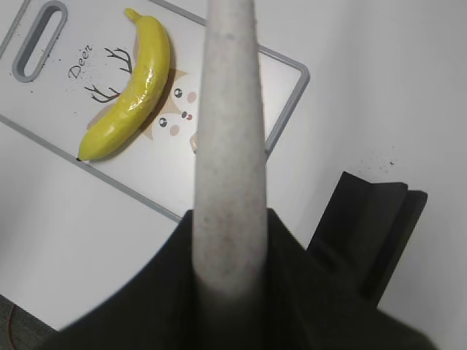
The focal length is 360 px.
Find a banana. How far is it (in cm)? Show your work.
Position in the image: (136, 101)
Opposite edges: (110, 153), (155, 18)
Apparent size = √((155 - 110)² + (153 - 18)²) = 142 px
Physical size ≈ 16.0 cm
Depth = focal length × physical size / apparent size = 360 × 16.0 / 142 = 40.6 cm
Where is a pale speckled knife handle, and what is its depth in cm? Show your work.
Position in the image: (229, 222)
Opposite edges: (196, 174), (265, 174)
Apparent size = 265 - 196 = 69 px
Physical size ≈ 1.7 cm
Depth = focal length × physical size / apparent size = 360 × 1.7 / 69 = 8.9 cm
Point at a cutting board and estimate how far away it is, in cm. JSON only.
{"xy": [85, 67], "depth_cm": 44.0}
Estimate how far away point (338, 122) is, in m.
0.39
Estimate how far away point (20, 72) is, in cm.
45.5
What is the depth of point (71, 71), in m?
0.44
